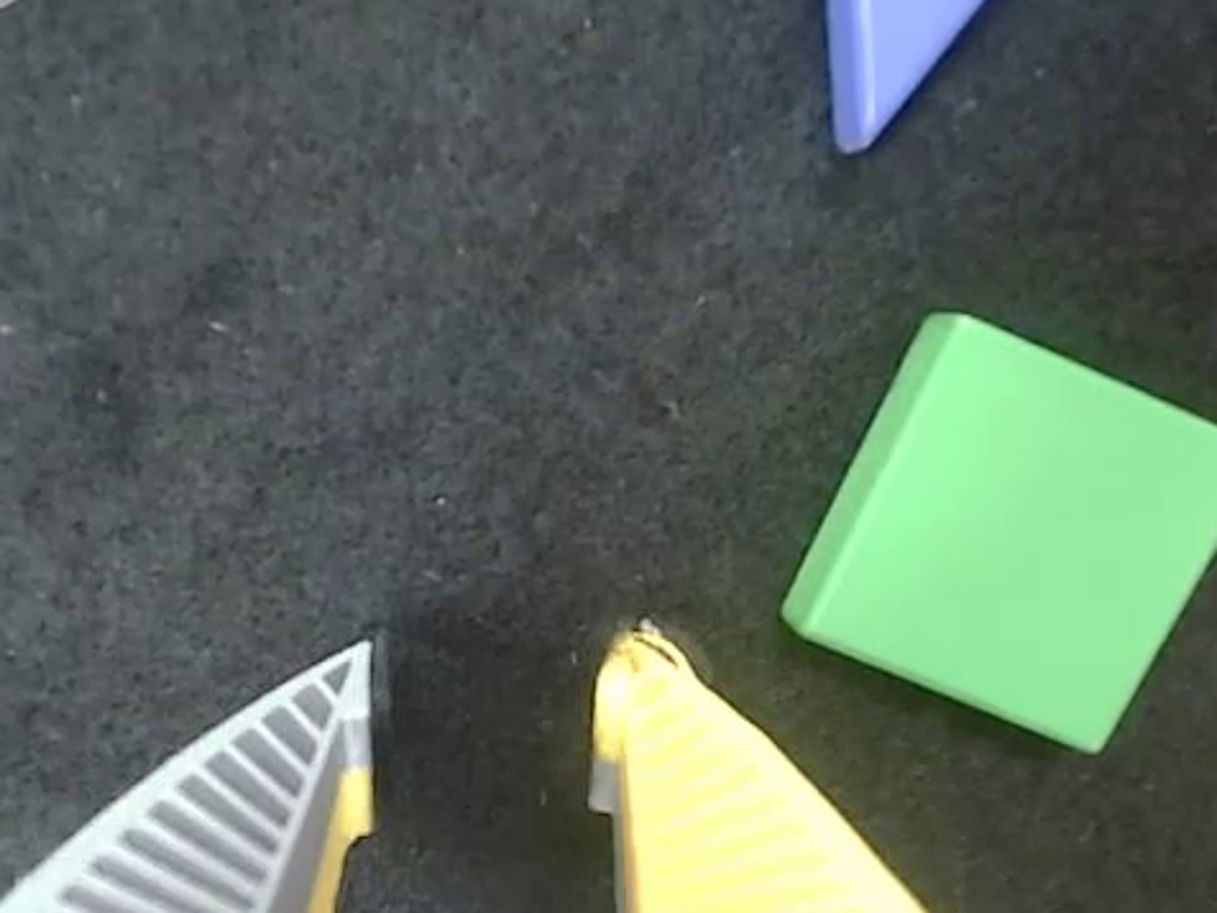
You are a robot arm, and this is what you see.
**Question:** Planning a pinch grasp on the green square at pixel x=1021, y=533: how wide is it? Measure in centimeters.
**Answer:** roughly 3.9 centimeters

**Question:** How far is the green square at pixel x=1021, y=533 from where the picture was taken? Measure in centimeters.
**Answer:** 12.7 centimeters from the camera.

